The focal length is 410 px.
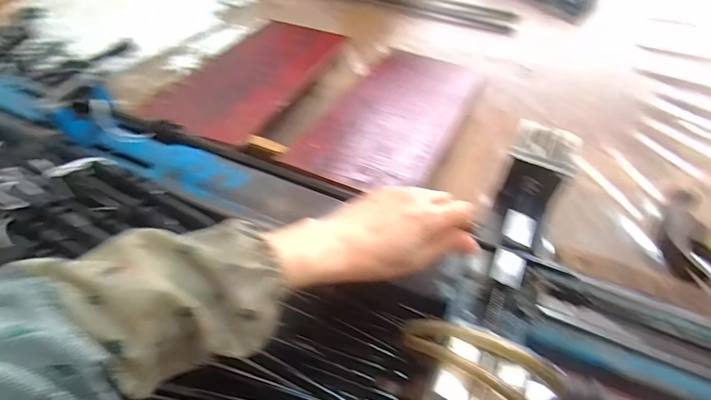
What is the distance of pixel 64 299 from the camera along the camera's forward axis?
203 mm

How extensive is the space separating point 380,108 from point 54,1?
74.6 cm

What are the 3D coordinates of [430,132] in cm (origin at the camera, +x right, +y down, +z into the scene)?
(10.1, -9.1, 55.1)

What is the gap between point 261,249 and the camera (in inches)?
10.43

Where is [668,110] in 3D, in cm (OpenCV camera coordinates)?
(50.6, -14.6, 66.3)

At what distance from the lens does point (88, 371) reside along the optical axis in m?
0.19

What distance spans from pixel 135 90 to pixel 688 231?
2.725ft

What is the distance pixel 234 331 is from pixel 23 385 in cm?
9.6

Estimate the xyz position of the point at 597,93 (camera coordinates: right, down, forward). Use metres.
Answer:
(0.409, -0.180, 0.692)

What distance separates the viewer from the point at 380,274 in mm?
303

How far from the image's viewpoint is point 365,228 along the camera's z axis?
306mm

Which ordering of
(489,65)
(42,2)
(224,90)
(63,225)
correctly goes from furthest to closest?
(42,2), (489,65), (224,90), (63,225)

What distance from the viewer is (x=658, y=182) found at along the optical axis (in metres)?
0.54

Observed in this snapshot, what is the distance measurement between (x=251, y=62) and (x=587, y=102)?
21.71 inches

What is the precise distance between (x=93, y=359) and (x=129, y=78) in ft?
2.10

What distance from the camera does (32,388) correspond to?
7.01 inches

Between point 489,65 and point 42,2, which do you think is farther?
point 42,2

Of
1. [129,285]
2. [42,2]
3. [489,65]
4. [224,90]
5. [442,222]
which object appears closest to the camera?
[129,285]

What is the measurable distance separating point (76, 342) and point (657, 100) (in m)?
0.83

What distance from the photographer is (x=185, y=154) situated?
1.524 feet

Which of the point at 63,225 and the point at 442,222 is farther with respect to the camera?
the point at 63,225

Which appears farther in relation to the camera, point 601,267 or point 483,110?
point 483,110

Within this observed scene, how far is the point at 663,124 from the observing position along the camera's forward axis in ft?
2.15
